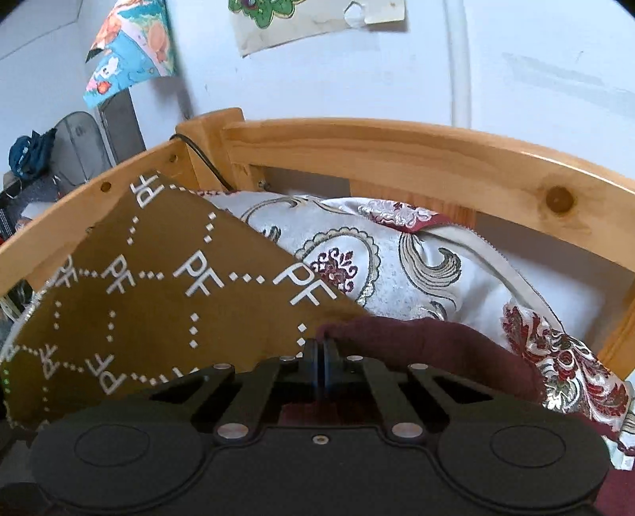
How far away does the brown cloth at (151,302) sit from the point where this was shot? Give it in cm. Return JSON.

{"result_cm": 18.2}

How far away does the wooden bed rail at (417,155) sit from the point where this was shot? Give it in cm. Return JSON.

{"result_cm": 20.6}

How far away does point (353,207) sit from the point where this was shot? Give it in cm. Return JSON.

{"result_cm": 24.0}

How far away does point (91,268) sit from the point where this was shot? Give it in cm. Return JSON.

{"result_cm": 18.7}

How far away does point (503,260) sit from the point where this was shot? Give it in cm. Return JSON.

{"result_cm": 19.4}

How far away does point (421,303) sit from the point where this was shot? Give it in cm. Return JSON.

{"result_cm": 19.5}

